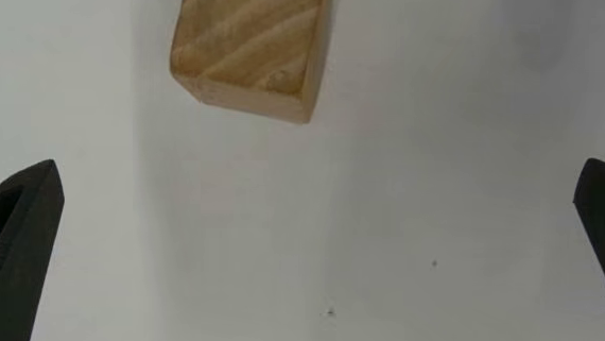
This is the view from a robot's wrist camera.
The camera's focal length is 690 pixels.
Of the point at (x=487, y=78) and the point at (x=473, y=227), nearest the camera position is the point at (x=487, y=78).
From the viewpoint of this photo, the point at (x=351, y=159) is 163 mm away.
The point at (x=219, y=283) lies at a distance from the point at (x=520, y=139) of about 98 mm.
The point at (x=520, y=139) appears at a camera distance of 149 mm.
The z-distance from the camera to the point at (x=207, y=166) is 173 mm.
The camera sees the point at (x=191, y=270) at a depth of 201 mm.
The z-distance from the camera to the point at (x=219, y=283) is 202 mm.
